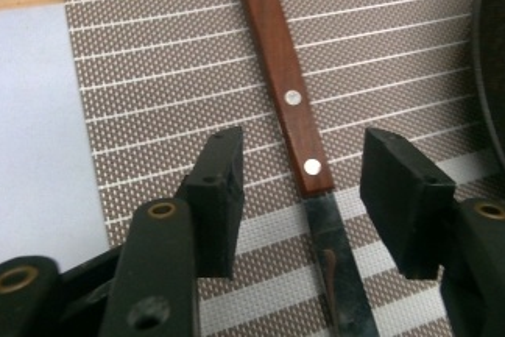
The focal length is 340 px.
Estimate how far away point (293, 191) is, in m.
0.131
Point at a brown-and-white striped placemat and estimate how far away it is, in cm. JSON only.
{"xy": [172, 86], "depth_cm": 13.4}
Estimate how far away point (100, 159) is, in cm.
12.4
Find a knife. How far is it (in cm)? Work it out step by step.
Pixel: (351, 312)
Edge pixels: (288, 155), (321, 146)
Apparent size = √((321 - 288)² + (155 - 146)²) = 34 px
Physical size ≈ 1.3 cm
Depth = focal length × physical size / apparent size = 340 × 1.3 / 34 = 13.0 cm
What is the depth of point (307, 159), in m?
0.125
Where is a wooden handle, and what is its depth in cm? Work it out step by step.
Pixel: (300, 144)
Edge pixels: (267, 83), (300, 73)
Apparent size = √((300 - 267)² + (83 - 73)²) = 34 px
Physical size ≈ 1.3 cm
Depth = focal length × physical size / apparent size = 340 × 1.3 / 34 = 13.0 cm
